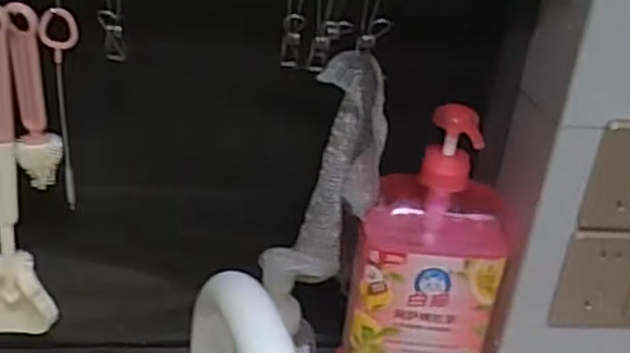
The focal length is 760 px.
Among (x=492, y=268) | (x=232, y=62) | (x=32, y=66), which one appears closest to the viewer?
(x=32, y=66)

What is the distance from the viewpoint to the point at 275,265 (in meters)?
0.61

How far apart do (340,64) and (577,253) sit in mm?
242

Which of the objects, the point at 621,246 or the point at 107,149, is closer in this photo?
the point at 621,246

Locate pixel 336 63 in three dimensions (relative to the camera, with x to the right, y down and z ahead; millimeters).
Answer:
(16, -82, 549)

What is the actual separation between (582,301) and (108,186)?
0.42 m

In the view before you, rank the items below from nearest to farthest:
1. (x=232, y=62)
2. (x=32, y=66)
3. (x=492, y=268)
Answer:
1. (x=32, y=66)
2. (x=492, y=268)
3. (x=232, y=62)

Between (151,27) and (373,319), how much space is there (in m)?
0.31

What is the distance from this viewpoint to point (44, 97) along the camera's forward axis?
53.3cm

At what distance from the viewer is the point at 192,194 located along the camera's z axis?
0.70 metres

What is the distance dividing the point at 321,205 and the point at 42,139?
0.21m

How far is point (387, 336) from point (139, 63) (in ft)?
1.03

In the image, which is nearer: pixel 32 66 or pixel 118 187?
pixel 32 66

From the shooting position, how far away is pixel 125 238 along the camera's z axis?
2.328 ft

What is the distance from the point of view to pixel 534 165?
578mm

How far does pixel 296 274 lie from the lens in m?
0.62

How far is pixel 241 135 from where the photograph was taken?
680 mm

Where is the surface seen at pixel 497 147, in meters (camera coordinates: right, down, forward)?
(0.150, -0.024, 0.631)

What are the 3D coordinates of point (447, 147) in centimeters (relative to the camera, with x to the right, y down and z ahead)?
(10.1, -2.2, 58.0)

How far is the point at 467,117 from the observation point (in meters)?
0.56

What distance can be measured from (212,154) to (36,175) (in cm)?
17.7

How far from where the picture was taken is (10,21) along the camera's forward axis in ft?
1.64

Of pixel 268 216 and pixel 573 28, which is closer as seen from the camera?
pixel 573 28
